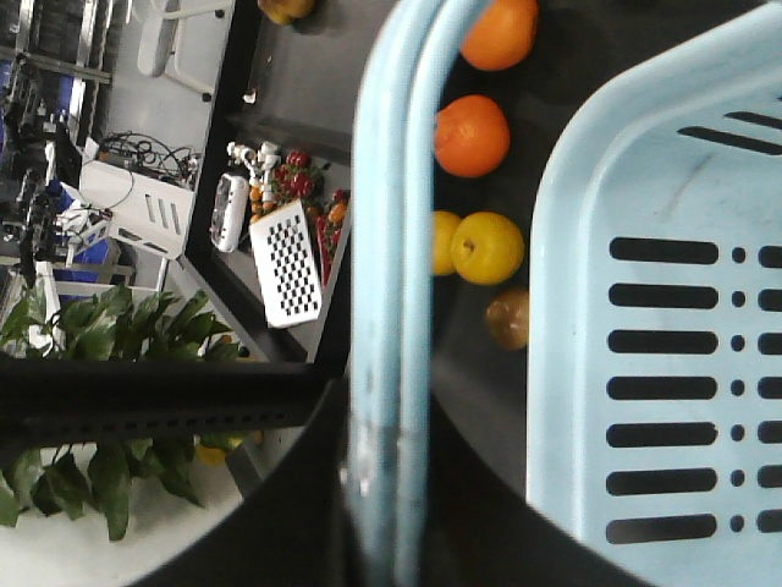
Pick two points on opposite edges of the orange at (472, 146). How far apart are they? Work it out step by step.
True size ≈ 9.3 cm
Edges: (472, 94), (472, 176)
Apparent size = 176 - 94 = 82 px
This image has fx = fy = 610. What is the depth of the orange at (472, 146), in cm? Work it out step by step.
Depth = focal length * true size / apparent size = 610 * 9.3 / 82 = 69.2 cm
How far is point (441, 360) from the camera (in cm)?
78.6
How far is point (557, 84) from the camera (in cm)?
67.4
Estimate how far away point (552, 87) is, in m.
0.679
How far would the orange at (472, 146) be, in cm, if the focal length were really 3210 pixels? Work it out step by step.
Depth = focal length * true size / apparent size = 3210 * 9.3 / 82 = 364.1 cm
